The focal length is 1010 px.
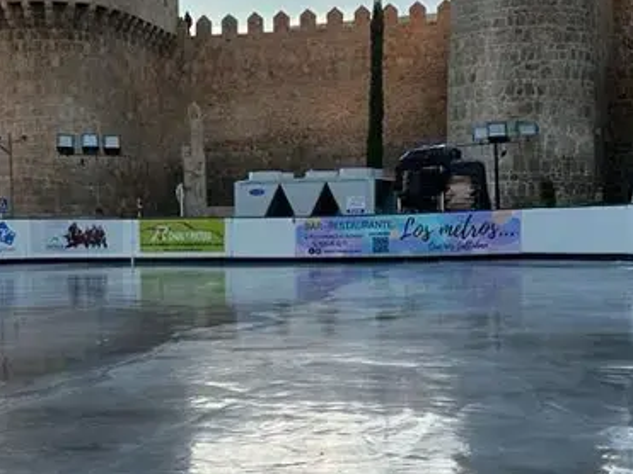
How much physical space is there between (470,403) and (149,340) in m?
4.55

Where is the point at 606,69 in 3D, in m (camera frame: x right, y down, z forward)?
(9.24, -5.43, 33.07)

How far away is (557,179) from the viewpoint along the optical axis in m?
29.4

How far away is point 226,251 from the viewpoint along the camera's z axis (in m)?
23.9

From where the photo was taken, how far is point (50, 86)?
3255cm

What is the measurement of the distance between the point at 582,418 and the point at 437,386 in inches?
55.5

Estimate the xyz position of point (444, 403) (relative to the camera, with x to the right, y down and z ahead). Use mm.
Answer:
(915, 1202, 7589)

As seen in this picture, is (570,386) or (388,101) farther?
(388,101)

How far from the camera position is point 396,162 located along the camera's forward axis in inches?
1382

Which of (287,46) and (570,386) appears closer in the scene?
(570,386)

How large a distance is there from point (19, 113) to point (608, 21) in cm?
1942

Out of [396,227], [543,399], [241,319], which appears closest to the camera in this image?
[543,399]

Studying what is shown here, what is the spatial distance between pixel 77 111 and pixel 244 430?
90.9 feet

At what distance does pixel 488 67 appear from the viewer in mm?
29621

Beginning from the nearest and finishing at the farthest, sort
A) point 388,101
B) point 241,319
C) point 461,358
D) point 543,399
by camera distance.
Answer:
point 543,399
point 461,358
point 241,319
point 388,101

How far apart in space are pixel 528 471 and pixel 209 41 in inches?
1310

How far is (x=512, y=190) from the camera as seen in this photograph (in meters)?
29.8

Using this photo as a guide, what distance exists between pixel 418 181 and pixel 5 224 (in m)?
11.7

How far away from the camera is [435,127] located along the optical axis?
35.3 meters

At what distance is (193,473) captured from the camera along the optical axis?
5804 millimetres

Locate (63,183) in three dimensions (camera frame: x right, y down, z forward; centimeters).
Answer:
(-834, -176, 3259)

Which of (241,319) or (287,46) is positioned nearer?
(241,319)

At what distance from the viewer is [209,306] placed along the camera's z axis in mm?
14519
